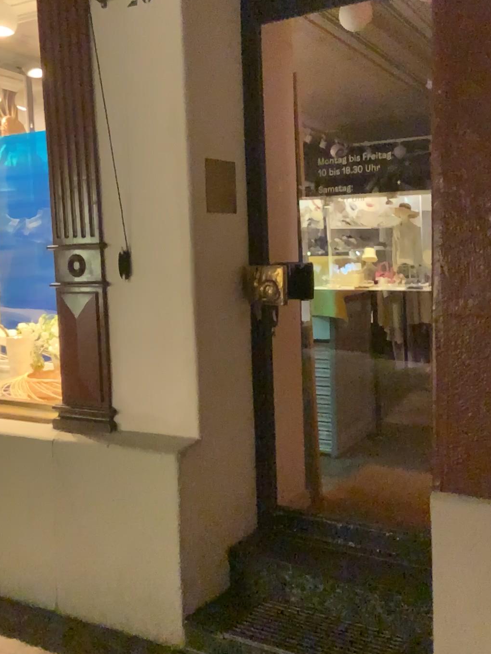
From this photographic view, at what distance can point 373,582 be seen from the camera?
276 centimetres

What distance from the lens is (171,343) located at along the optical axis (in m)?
2.90

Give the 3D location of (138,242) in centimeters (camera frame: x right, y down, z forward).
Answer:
(-40, -32, 291)

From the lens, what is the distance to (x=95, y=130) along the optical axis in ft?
9.77

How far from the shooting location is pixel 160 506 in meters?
2.81

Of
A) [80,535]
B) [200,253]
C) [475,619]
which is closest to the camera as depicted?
[475,619]

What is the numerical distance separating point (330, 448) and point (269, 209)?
164cm

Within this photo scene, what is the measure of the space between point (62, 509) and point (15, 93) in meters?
2.61

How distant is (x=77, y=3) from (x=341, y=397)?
279 centimetres

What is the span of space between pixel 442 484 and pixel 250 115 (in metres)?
1.61

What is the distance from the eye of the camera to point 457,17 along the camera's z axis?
2095 millimetres

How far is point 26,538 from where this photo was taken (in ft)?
10.6

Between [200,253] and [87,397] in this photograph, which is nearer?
[200,253]

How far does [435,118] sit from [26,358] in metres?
2.46

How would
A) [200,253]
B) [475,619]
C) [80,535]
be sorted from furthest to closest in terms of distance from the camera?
[80,535] → [200,253] → [475,619]

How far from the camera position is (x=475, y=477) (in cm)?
216

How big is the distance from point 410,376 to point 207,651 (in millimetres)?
2651

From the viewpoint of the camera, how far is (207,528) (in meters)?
2.96

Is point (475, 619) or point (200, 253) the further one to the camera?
point (200, 253)

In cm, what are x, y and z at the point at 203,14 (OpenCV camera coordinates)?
(-16, -116, 280)

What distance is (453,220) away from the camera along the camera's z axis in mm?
2145

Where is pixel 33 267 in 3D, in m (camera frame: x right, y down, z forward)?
(-1.22, -0.34, 4.45)

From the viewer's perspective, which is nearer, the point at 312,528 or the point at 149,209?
the point at 149,209
